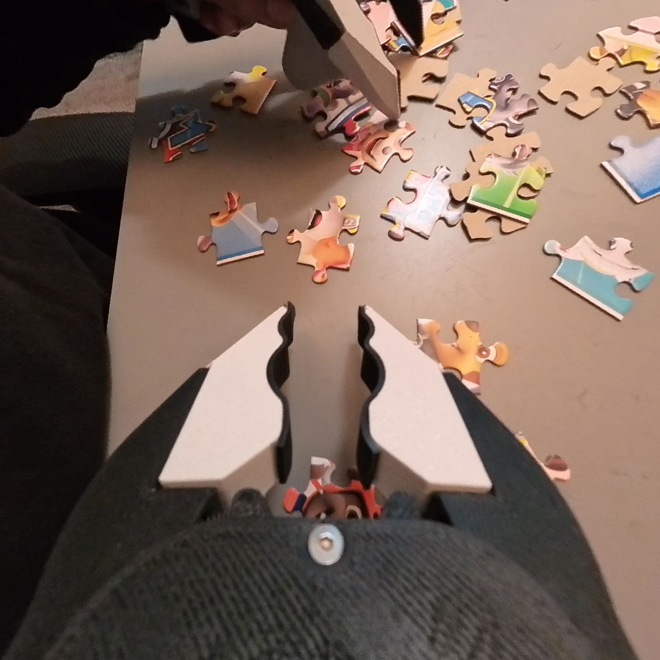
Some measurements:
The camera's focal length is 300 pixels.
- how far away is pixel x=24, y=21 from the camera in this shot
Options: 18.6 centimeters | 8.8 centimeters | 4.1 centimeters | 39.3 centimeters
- 18.6 centimeters
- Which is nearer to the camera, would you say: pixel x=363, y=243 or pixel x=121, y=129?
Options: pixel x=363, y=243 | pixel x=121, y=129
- pixel x=363, y=243
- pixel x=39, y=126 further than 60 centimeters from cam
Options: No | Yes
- No
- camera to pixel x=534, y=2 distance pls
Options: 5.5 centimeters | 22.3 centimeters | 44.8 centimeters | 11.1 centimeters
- 22.3 centimeters
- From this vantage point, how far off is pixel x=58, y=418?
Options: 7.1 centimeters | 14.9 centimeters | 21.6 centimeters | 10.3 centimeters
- 14.9 centimeters
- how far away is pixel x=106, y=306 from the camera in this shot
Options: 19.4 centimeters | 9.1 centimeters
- 19.4 centimeters
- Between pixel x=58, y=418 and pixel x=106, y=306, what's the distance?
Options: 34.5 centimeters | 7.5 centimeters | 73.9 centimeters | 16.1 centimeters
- 7.5 centimeters
